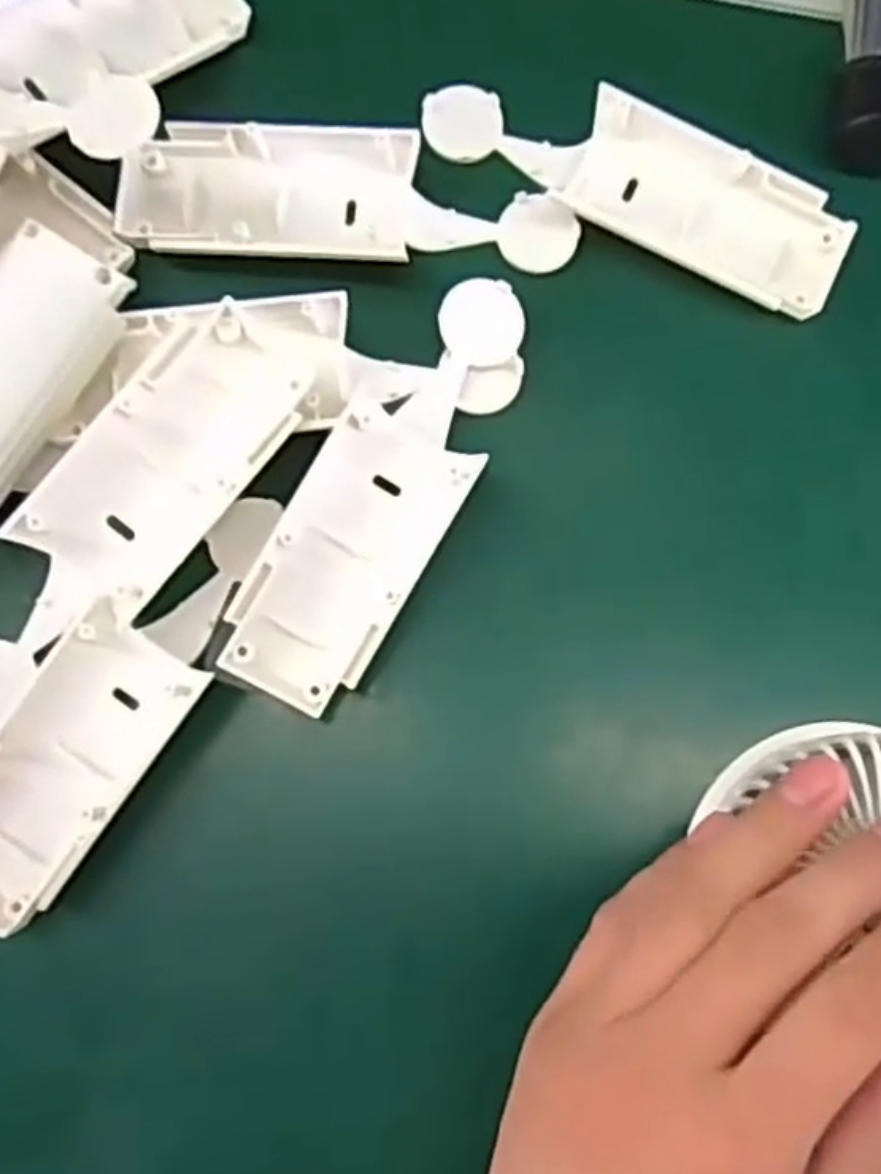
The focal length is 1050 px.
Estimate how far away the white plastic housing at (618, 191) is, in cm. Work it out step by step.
Edges: (431, 93), (835, 282)
Actual size: about 13.4 cm
Size in pixels = sqrt((835 - 431)^2 + (282 - 93)^2) = 446 px
Depth = focal length * actual size / size in pixels = 1050 * 13.4 / 446 = 31.5 cm
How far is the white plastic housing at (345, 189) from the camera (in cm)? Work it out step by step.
Edges: (116, 198), (581, 224)
Actual size: about 13.9 cm
Size in pixels = sqrt((581 - 116)^2 + (224 - 198)^2) = 466 px
Depth = focal length * actual size / size in pixels = 1050 * 13.9 / 466 = 31.3 cm
